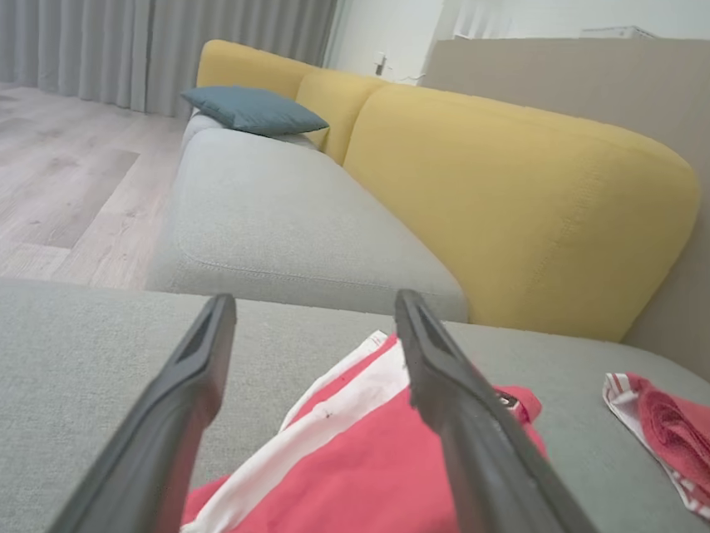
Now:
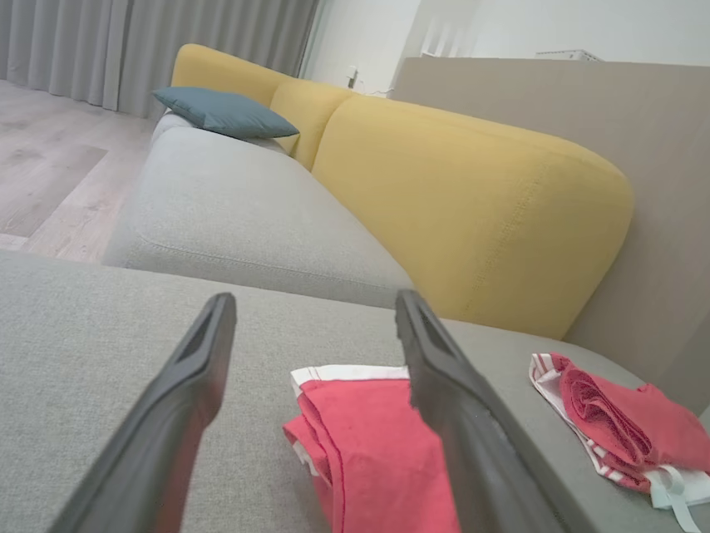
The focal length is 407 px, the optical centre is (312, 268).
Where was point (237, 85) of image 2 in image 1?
[262, 79]
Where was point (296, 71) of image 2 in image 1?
[320, 59]
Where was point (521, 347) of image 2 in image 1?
[586, 359]
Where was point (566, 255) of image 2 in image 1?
[628, 254]
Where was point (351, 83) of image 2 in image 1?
[379, 70]
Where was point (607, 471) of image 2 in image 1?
[697, 506]
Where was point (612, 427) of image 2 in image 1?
[695, 455]
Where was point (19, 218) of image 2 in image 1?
[61, 229]
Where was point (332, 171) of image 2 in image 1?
[366, 166]
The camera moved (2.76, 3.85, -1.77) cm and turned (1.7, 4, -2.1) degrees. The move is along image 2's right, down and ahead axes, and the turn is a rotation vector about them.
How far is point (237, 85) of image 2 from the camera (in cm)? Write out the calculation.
In image 1: (262, 79)
Lens distortion: small
Without the rotation = (262, 79) rotated by (-1.7, -4, 2.1) degrees = (240, 89)
Disparity in y = 89 - 85 = 4 px, too small to triangulate
Estimated depth: about 270.8 cm
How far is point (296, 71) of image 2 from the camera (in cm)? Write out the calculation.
In image 1: (320, 59)
Lens distortion: small
Without the rotation = (320, 59) rotated by (-1.7, -4, 2.1) degrees = (299, 74)
Disparity in x = 299 - 296 = 3 px, too small to triangulate
Estimated depth: about 361.4 cm
